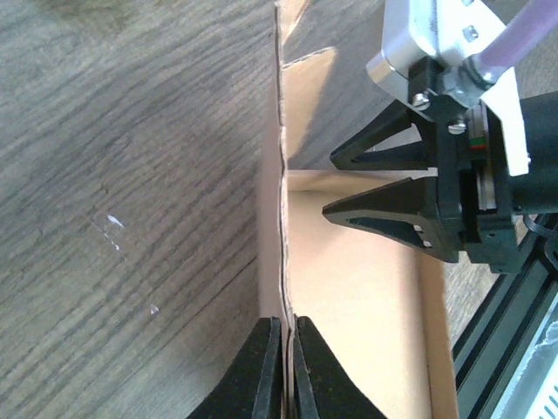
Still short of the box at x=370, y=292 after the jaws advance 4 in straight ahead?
yes
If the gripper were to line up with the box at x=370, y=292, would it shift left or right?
right
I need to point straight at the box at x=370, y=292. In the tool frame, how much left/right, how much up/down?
right: 2.6 in; down: 3.7 in
